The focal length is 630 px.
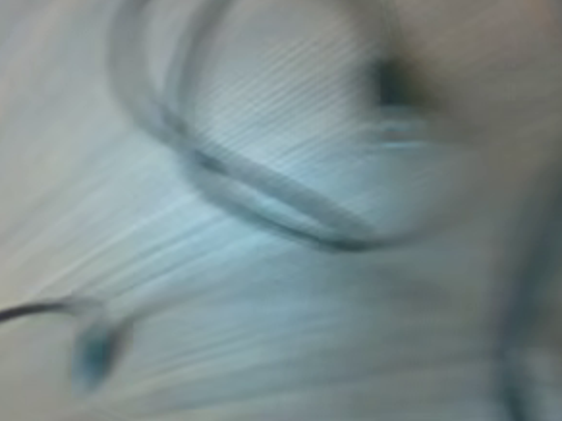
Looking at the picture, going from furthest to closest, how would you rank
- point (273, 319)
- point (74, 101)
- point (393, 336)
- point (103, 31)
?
point (74, 101), point (103, 31), point (273, 319), point (393, 336)

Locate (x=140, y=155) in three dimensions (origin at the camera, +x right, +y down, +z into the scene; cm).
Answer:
(-6.6, -2.5, 29.3)

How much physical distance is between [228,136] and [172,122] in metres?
0.035

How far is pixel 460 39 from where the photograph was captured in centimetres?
19.1

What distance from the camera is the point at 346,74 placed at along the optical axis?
0.713 feet

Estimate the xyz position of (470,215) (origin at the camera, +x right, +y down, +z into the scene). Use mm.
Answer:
(57, 2, 193)

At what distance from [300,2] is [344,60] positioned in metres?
0.028

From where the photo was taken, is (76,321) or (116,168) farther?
(76,321)

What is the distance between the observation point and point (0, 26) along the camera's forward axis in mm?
366

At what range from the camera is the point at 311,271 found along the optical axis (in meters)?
0.233

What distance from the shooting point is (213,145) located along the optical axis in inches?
10.26

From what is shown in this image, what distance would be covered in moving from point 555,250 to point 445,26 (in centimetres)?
7.3

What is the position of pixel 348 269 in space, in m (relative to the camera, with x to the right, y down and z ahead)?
(0.024, 0.021, 0.223)

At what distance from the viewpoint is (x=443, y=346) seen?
0.662ft

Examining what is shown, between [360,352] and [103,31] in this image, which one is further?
[103,31]

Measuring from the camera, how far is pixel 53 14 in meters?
0.328

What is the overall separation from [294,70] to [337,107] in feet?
0.076

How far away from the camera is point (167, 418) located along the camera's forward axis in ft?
0.978

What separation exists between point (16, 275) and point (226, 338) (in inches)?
7.31

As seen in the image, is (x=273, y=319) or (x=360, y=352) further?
(x=273, y=319)

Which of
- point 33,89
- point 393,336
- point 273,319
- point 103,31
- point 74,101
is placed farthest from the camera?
point 33,89

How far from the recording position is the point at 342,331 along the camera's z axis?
0.226 meters

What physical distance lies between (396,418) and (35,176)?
248mm
